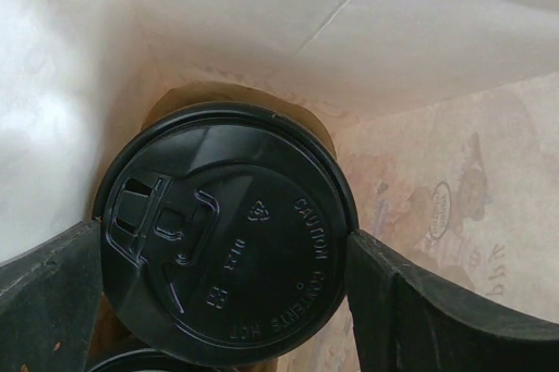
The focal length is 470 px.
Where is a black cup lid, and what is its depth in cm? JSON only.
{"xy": [226, 210], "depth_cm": 14.2}
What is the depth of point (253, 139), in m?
0.141
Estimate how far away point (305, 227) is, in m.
0.143
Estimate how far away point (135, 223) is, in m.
0.140
